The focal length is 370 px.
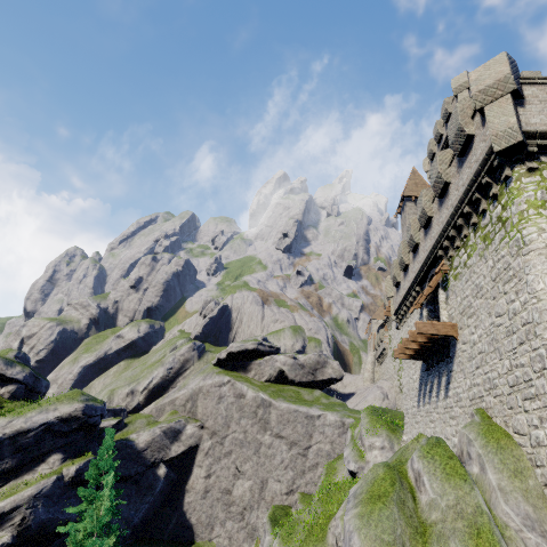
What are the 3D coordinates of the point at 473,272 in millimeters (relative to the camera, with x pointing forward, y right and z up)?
(14751, 8241, 74)

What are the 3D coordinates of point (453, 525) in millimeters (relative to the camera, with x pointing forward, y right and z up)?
(8582, 4119, -5705)

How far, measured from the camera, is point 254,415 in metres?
45.9

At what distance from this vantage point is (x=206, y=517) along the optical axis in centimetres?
4406

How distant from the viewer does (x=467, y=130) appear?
13846 millimetres

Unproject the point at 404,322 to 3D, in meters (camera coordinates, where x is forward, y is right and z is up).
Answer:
(27.44, 9.92, -3.63)

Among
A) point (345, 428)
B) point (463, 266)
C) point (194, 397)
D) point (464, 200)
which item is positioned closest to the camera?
point (464, 200)

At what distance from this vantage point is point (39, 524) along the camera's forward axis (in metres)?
33.2

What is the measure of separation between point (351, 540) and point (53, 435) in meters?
35.8

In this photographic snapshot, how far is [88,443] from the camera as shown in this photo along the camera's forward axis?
3824cm

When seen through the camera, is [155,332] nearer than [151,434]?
No

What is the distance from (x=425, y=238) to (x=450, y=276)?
154 inches

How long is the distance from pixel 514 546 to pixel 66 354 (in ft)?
269

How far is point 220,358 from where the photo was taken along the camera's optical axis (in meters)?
53.3

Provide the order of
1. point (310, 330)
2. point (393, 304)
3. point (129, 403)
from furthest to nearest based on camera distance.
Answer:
point (310, 330) → point (129, 403) → point (393, 304)

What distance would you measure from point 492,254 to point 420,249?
29.1 feet

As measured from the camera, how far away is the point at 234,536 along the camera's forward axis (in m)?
41.6

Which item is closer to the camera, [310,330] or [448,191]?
[448,191]

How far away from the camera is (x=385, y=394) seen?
1943 inches

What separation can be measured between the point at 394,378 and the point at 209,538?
28750mm

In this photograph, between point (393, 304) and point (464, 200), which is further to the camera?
point (393, 304)

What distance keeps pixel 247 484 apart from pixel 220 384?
11.8 meters

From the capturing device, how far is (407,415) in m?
25.7
